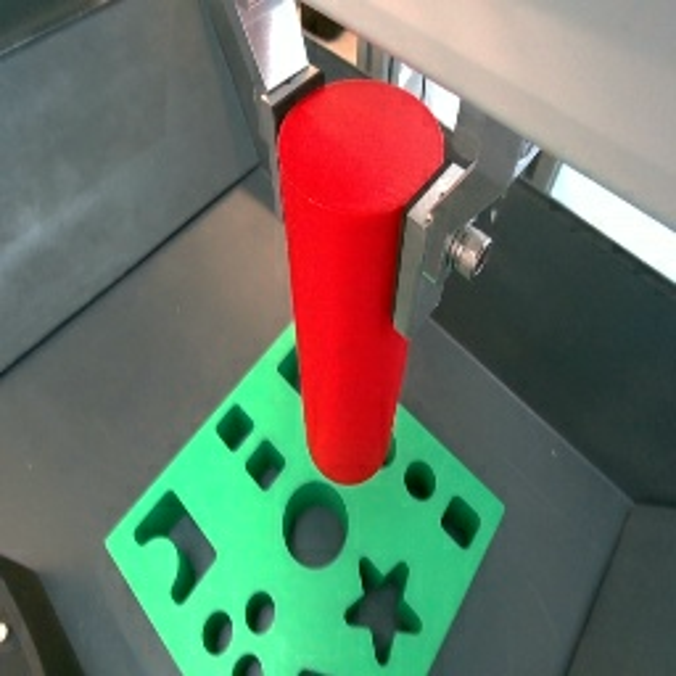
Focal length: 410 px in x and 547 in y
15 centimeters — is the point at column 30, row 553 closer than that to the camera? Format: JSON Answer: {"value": false}
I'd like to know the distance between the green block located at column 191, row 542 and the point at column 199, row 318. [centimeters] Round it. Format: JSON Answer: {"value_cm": 20}
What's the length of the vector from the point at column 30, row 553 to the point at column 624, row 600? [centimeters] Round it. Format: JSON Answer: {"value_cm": 51}
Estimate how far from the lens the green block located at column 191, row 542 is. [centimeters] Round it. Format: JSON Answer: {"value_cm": 37}
